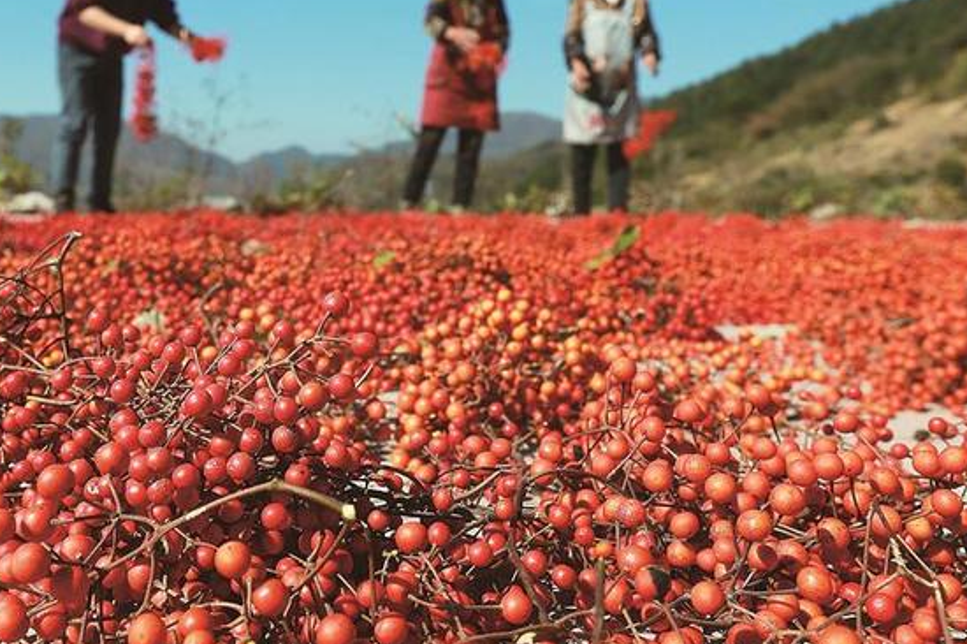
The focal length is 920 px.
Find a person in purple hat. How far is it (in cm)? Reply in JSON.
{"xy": [104, 41], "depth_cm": 438.5}
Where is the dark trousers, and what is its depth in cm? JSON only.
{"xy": [87, 124], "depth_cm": 447.4}
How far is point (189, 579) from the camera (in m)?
1.39
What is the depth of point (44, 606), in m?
1.34
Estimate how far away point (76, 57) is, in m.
4.45
